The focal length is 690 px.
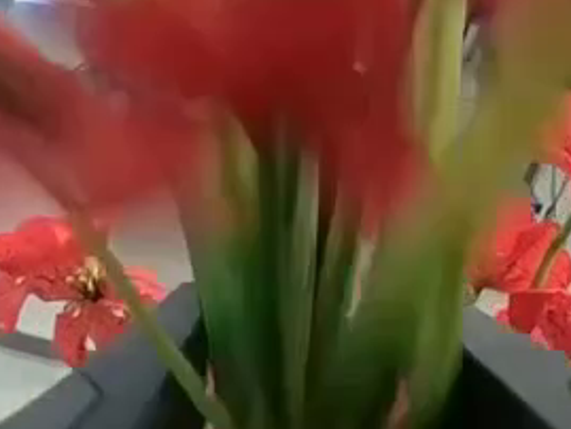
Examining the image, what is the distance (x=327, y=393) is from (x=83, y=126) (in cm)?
4.3

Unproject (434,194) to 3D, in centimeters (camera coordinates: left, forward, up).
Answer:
(-1.6, 7.6, 0.2)

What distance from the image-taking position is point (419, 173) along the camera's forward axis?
7.6 cm

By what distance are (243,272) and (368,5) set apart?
0.034 m

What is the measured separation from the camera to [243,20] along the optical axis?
7.3cm

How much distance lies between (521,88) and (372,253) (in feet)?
0.079

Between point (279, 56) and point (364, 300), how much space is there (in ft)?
0.097

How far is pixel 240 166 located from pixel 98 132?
0.057 feet

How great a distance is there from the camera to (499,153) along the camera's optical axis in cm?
7.4

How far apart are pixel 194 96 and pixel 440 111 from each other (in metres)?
0.027

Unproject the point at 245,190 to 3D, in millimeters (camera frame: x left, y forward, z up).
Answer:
(5, 81, 3)

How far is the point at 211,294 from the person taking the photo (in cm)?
8.5

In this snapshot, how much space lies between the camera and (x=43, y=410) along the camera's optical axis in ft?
0.213

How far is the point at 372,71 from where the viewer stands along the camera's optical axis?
74mm

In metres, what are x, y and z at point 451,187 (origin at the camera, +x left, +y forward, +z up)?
(-0.018, 0.076, 0.003)

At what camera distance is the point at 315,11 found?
2.86 inches

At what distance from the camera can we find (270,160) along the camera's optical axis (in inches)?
3.09

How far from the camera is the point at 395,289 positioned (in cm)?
7.9
